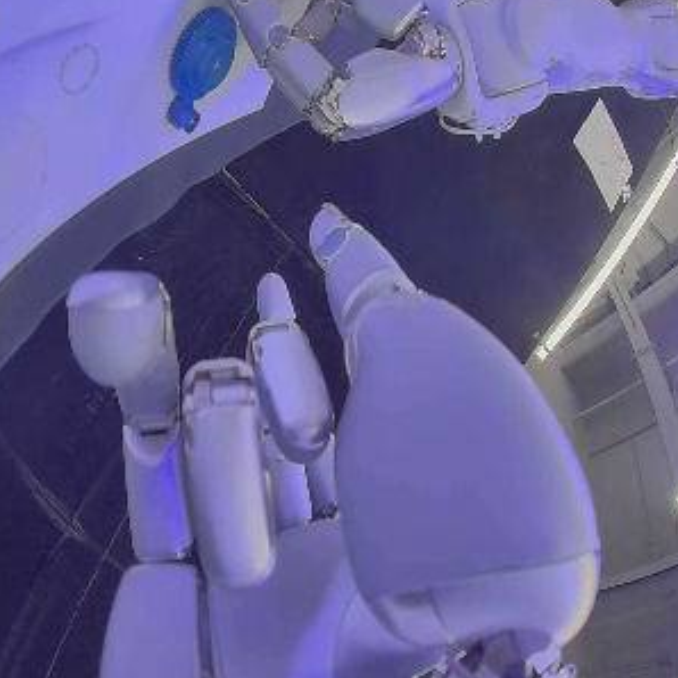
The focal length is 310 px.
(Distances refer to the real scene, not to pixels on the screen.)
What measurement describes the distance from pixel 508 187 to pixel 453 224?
0.689 feet

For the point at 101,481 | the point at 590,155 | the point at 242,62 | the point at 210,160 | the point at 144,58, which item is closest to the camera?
the point at 144,58

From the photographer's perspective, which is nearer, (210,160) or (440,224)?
(210,160)

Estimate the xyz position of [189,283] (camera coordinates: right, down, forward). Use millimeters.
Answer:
(-388, -114, 743)

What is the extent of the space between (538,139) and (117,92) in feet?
3.517

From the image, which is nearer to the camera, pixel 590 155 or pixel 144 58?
pixel 144 58

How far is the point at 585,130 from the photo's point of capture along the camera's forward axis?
28.72 inches

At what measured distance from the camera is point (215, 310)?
2.507 ft

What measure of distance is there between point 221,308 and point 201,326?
7.0 cm

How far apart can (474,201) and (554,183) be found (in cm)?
30.0

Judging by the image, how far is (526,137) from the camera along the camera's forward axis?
77.5 cm

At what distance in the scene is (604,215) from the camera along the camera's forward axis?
32.36 inches

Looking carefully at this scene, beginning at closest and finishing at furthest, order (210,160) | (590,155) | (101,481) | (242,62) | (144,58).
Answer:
(144,58)
(242,62)
(210,160)
(101,481)
(590,155)

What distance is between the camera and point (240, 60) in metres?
0.228

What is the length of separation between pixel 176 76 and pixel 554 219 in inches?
43.29

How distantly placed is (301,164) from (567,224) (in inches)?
35.87

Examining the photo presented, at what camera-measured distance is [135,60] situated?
0.435 ft

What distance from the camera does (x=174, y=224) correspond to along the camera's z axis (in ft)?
2.445

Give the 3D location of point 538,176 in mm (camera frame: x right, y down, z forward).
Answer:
(641, -427, 810)

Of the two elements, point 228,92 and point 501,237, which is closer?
point 228,92

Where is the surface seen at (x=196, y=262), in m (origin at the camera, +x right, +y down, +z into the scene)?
(-0.382, -0.161, 0.766)

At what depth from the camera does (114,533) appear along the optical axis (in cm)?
51.5

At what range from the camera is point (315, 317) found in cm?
92.2
